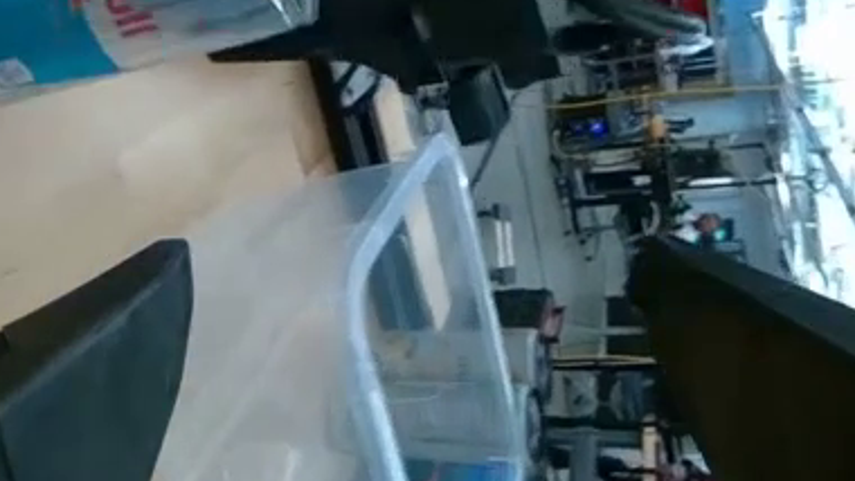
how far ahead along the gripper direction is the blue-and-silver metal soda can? About 0.144 meters.
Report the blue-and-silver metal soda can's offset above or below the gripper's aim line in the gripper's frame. Up: 0.018 meters.
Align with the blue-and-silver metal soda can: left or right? Left.
